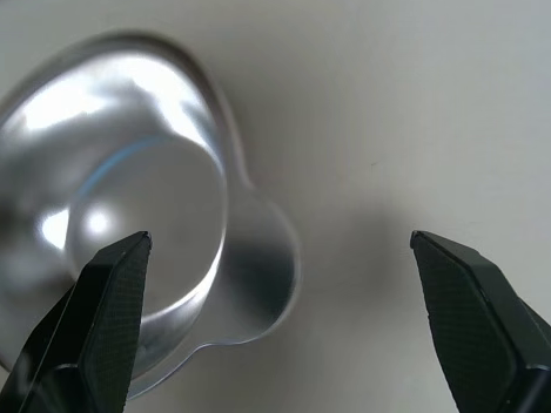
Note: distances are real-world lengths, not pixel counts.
- Euclidean the point at x=136, y=101–the point at x=20, y=239: 7.7 centimeters
- lens-to-point at x=361, y=299 distance: 14.3 centimeters
- Distance (the point at x=324, y=353, the point at x=361, y=299): 2.0 centimeters
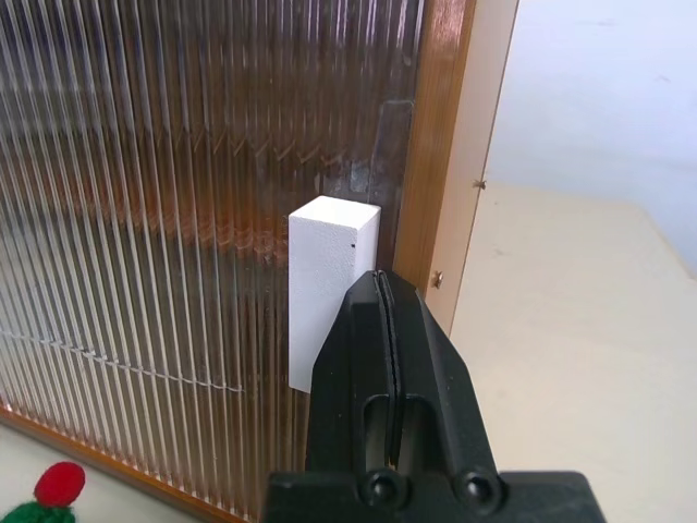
- Euclidean the point at x=428, y=286–the point at x=567, y=133: 64.2 centimeters
- lens-to-point at x=63, y=38 distance: 12.0 centimeters
- Distance (the point at x=334, y=385, the point at x=63, y=38): 12.4 centimeters
